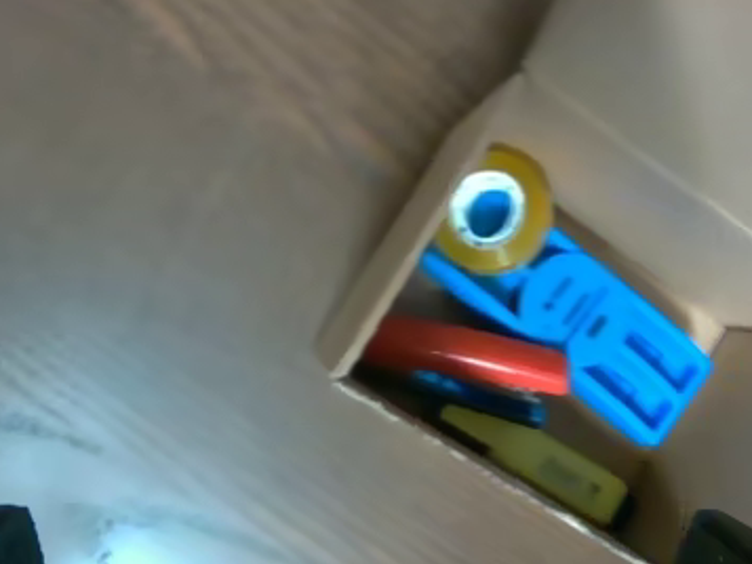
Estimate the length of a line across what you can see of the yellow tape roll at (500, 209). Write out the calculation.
True size ≈ 5.8 cm
Edge pixels: (477, 272), (522, 152)
Size in the image = √((522 - 477)² + (272 - 152)²) = 128 px
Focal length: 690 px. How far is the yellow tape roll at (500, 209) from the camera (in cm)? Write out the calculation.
Distance = focal length × true size / size in the image = 690 × 5.8 / 128 = 31.3 cm
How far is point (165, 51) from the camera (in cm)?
32.8
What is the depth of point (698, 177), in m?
0.264
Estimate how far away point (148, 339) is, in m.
0.330
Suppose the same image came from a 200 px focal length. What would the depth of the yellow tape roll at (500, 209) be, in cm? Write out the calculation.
Distance = focal length × true size / size in the image = 200 × 5.8 / 128 = 9.1 cm
